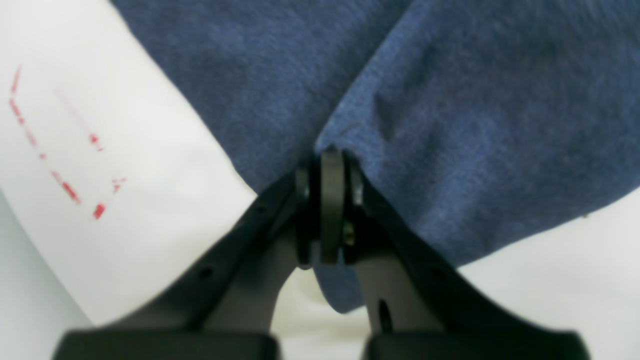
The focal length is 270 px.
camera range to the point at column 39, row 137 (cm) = 25.3
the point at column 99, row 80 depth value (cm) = 19.0
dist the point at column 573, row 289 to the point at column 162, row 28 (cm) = 24.4
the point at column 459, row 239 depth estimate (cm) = 11.3
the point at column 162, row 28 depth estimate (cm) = 15.2
